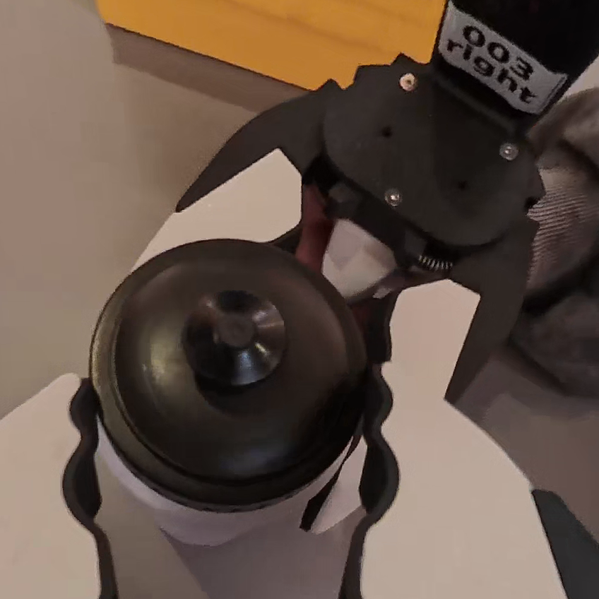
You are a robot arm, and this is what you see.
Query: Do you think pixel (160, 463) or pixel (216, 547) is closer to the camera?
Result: pixel (160, 463)
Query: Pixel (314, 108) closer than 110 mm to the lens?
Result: no
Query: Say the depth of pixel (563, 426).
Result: 361 mm
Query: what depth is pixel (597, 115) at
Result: 294 mm
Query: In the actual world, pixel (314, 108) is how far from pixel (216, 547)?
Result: 221 mm
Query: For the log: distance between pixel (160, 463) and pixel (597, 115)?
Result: 262 mm
